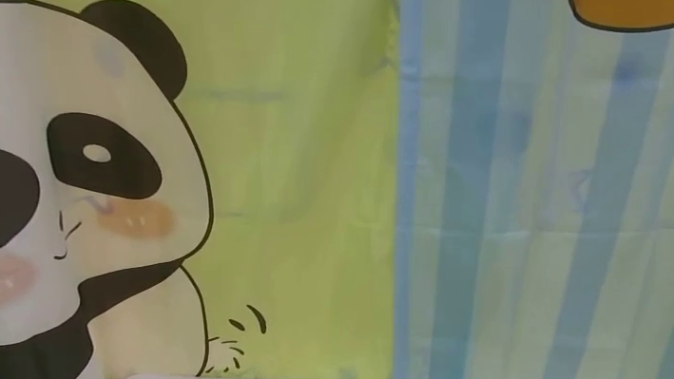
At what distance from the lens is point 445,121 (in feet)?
1.730

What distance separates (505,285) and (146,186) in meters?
0.515

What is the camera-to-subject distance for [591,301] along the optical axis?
590 millimetres

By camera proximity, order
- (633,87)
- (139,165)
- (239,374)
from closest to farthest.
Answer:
(633,87) → (139,165) → (239,374)

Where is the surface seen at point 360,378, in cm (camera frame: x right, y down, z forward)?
(3.9, 35.3, 71.1)

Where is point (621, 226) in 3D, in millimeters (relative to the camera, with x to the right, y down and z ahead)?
(381, 52, 547)

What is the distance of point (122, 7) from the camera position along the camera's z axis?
0.568 meters

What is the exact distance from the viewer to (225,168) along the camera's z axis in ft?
1.990

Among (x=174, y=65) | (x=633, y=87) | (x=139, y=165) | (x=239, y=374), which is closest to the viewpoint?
(x=633, y=87)

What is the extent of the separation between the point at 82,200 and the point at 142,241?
0.094 m

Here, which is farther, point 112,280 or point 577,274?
point 112,280

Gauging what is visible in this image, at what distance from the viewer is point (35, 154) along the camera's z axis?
548mm

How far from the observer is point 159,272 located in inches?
26.95

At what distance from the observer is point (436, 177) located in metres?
0.554

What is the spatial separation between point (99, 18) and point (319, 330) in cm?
52.0

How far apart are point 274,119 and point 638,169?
459 millimetres

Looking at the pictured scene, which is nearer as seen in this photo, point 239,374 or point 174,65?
point 174,65

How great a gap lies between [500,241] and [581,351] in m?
0.266

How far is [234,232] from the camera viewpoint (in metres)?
0.639

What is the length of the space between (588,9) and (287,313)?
582 millimetres

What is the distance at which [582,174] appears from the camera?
1.736 feet

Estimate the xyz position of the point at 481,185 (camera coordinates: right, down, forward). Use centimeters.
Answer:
(18.2, -0.5, 54.7)

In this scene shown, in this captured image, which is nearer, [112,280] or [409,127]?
[409,127]
